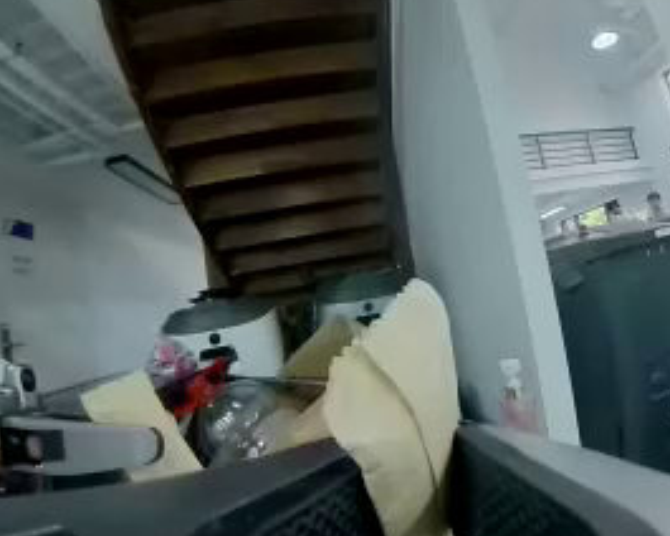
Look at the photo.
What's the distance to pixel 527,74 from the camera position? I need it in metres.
Approx. 5.12 meters.
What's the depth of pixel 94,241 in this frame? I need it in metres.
Approx. 2.92 meters.
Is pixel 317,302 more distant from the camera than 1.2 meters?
Yes.
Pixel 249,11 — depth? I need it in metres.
Approx. 1.50 meters.
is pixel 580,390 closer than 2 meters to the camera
Yes.
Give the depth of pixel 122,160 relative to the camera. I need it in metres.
Approx. 2.69 meters.
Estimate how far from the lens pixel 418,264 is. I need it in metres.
Approx. 2.63 meters.
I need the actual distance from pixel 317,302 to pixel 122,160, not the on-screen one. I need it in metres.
Approx. 1.93 meters.
